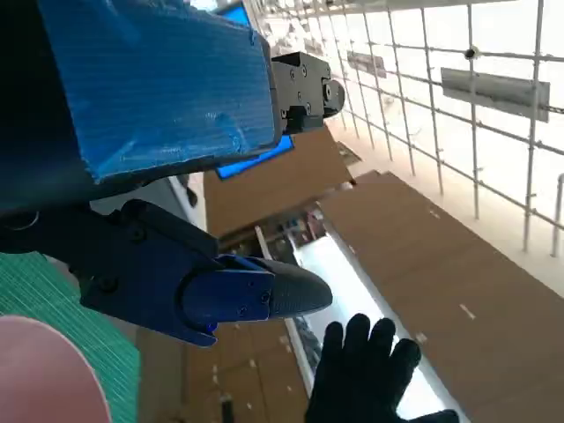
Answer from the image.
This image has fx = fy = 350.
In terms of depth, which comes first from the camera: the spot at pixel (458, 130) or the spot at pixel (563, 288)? The spot at pixel (563, 288) sits closer.
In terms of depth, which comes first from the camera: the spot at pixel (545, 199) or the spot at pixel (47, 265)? The spot at pixel (47, 265) sits closer.
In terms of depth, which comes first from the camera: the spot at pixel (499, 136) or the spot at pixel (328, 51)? The spot at pixel (499, 136) sits closer.
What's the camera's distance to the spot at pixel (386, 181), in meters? Roughly 3.85 m.
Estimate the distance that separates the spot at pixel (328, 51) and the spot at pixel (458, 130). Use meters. Estimated: 2.88 m.
